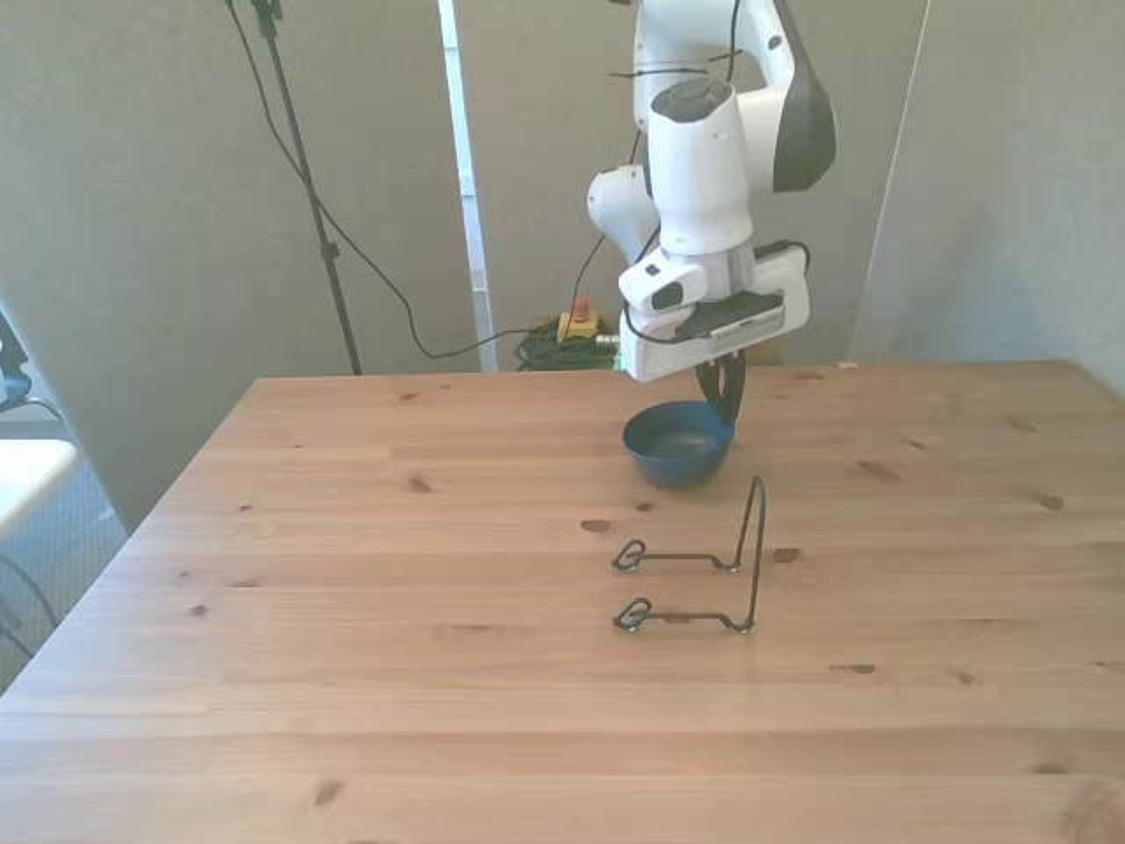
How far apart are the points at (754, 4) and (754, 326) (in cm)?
32.2
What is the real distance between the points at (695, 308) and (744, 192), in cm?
11.7
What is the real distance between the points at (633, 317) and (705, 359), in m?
0.098
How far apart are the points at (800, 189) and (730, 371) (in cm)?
19.0
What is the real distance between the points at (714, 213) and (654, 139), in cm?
8.0
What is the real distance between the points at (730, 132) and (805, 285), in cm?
19.1
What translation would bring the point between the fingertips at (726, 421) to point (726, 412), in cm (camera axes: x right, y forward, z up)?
-0.5, -2.1, 1.0
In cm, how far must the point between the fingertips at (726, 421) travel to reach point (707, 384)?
6.6
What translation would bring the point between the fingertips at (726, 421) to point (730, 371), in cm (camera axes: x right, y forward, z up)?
-0.8, -4.8, 5.2
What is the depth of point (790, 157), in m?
0.633
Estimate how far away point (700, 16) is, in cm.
72.9
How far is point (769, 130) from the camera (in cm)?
62.9
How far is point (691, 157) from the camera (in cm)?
57.0
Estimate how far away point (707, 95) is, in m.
0.566
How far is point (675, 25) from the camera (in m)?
0.751
